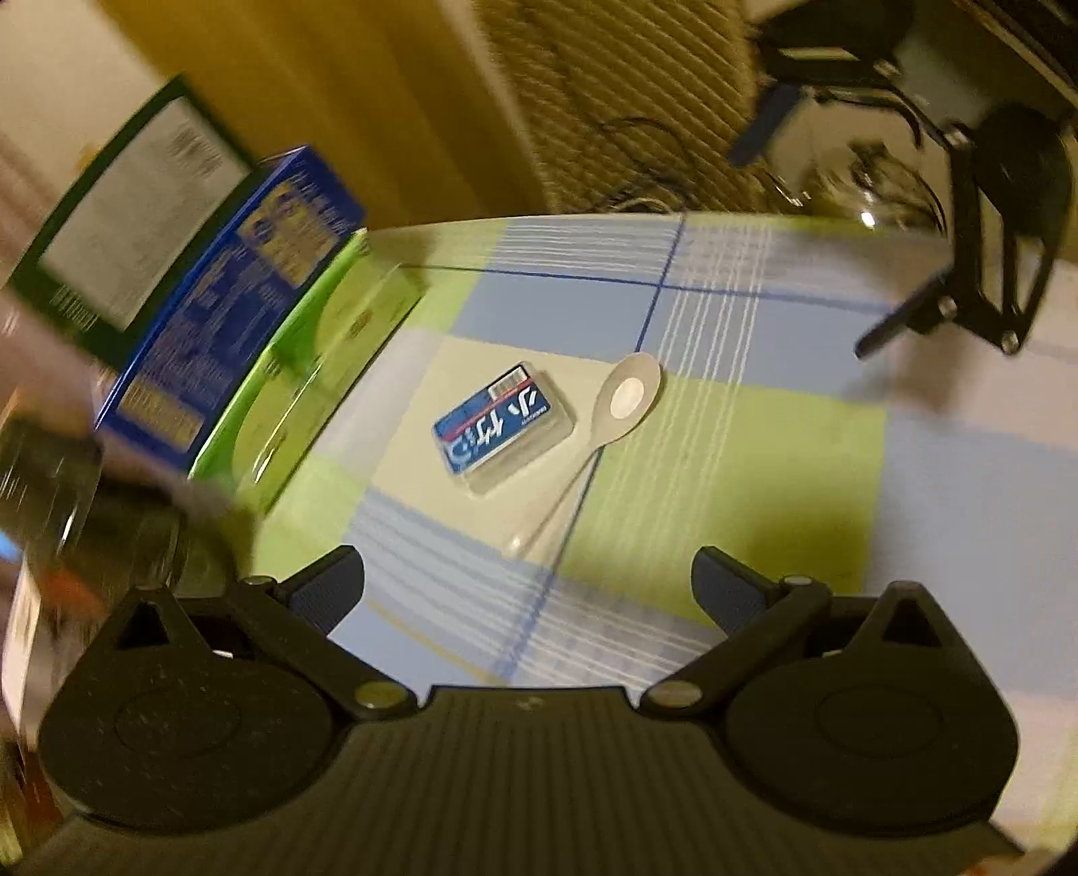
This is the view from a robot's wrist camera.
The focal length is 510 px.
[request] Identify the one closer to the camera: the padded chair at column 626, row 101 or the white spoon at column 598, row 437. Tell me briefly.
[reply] The closer one is the white spoon.
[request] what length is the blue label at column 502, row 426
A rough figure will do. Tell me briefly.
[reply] 8 centimeters.
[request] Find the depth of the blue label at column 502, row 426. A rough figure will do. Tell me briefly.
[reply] That's 32 centimeters.
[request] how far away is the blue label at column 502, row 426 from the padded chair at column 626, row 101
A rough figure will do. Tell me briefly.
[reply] Around 65 centimeters.
